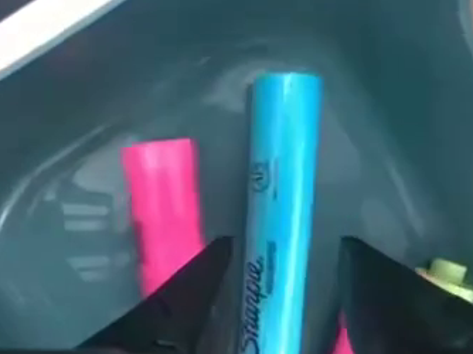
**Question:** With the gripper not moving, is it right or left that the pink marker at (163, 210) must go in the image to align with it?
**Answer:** right

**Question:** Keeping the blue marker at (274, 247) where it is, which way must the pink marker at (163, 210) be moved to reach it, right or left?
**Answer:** right

